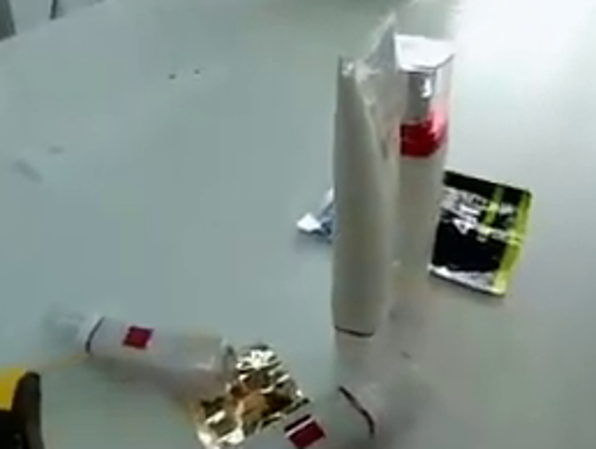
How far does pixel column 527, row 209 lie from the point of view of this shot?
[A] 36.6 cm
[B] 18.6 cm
[A] 36.6 cm

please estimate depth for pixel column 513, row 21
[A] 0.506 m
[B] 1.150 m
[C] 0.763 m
[C] 0.763 m

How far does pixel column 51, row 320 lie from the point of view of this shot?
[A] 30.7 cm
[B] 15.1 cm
[A] 30.7 cm

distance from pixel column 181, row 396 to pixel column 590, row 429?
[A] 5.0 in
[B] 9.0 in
[B] 9.0 in

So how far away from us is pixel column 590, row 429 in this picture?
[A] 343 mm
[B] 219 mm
[B] 219 mm

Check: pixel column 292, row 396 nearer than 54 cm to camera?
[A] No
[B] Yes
[B] Yes

